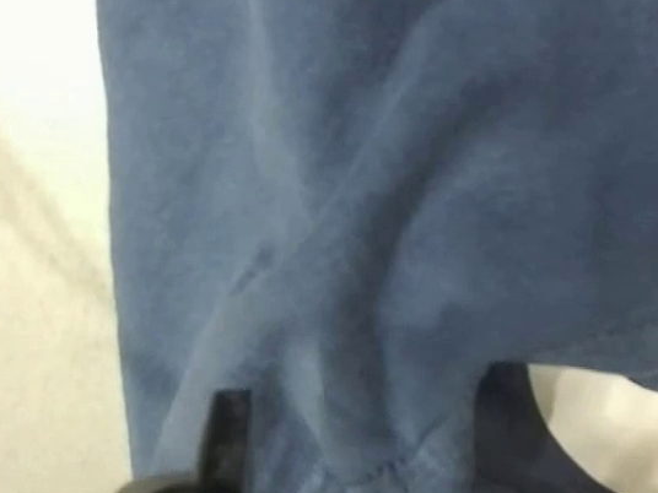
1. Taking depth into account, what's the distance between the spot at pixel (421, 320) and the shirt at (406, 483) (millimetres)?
39 mm
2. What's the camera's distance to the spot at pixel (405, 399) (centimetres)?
19.4 cm
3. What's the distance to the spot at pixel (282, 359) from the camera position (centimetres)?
19.8 cm
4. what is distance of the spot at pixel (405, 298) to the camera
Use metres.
0.185 m
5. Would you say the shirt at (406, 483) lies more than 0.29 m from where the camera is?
No
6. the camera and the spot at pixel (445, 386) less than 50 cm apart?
Yes
